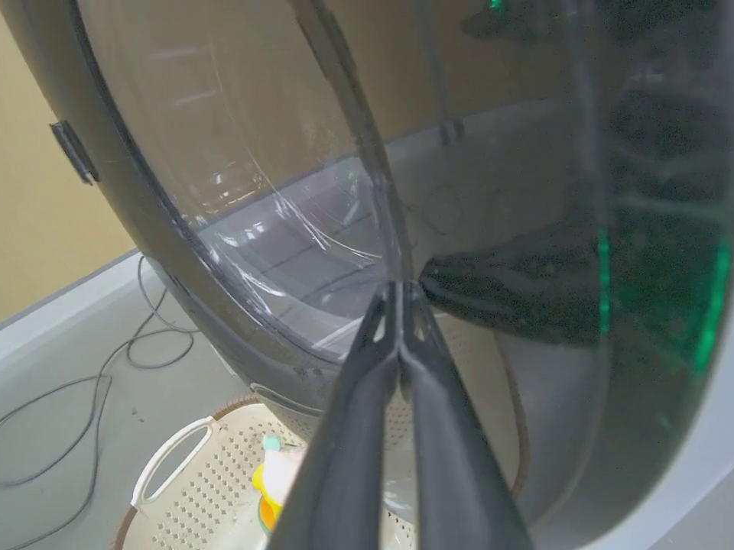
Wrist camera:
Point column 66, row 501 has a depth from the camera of 604 mm.
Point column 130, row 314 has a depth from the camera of 965 mm.
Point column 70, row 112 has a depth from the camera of 327 mm.
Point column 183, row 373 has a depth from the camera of 779 mm.
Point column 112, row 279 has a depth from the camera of 1046 mm.
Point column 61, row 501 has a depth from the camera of 604 mm.
